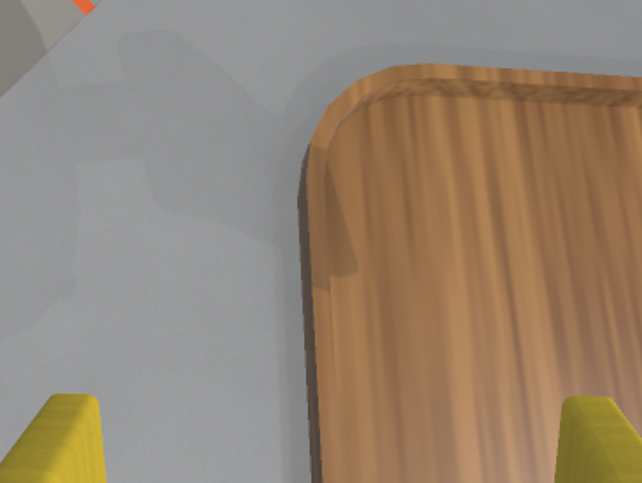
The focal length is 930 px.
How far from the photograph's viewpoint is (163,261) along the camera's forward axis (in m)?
0.190

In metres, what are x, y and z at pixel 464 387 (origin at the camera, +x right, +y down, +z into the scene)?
(0.029, 0.030, 0.190)

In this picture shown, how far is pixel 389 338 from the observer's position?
0.625ft

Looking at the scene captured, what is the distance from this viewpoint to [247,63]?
0.698 ft

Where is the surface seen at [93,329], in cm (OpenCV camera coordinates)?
(-4.5, 1.7, 18.2)

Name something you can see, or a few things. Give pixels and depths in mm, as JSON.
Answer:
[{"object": "tray", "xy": [546, 294], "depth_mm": 202}]

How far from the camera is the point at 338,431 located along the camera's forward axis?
17.3 centimetres

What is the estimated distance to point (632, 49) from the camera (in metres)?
0.237

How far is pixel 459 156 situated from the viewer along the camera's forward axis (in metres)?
0.211

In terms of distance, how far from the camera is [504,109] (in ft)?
0.716

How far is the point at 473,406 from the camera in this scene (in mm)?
188
